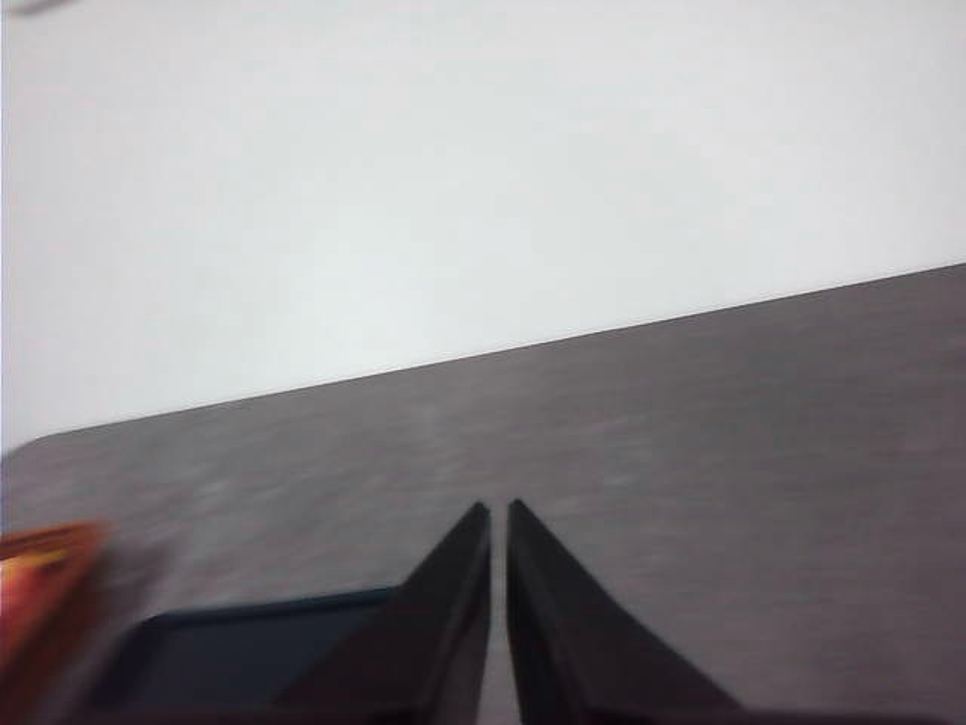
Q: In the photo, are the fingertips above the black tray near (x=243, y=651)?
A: Yes.
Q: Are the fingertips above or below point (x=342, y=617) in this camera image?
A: Above.
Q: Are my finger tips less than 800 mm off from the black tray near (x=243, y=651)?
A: Yes.
